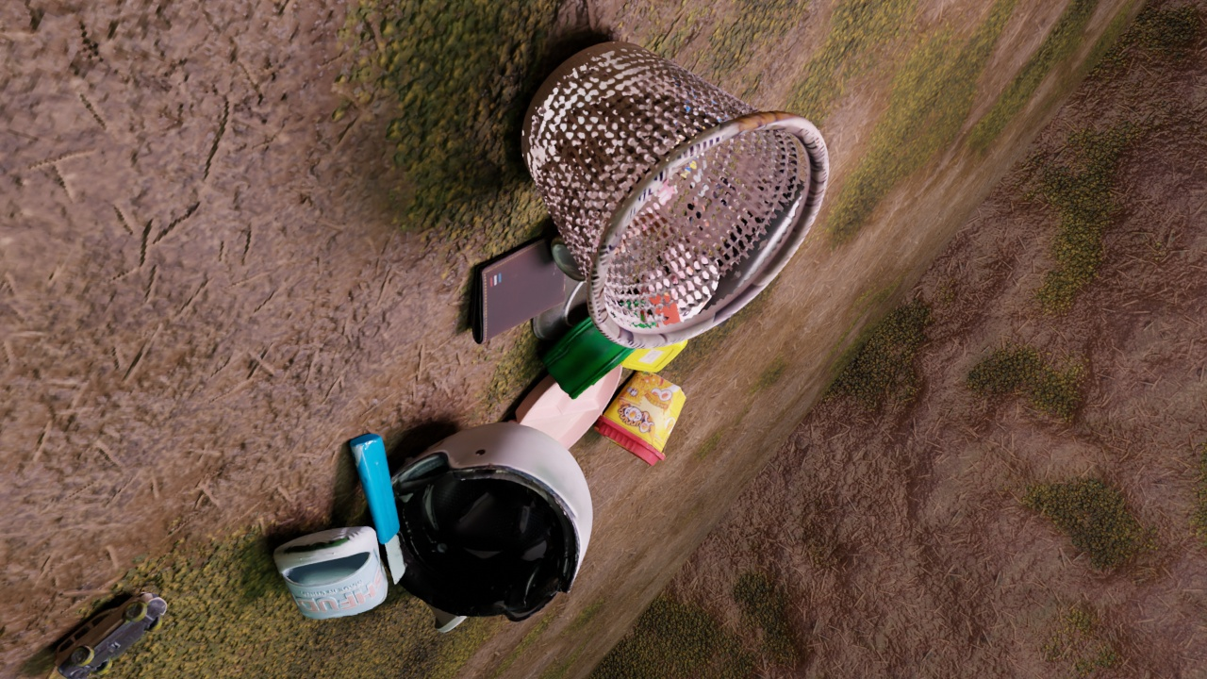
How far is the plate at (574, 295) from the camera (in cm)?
101.8
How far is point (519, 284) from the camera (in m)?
0.879
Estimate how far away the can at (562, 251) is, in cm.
89.8
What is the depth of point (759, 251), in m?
1.250
